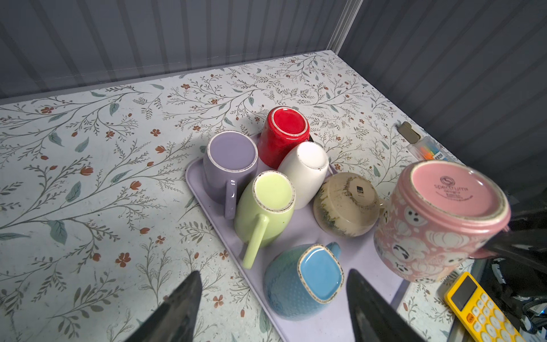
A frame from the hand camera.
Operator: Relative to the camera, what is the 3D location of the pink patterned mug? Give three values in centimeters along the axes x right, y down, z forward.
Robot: (15.9, 3.3, 17.4)
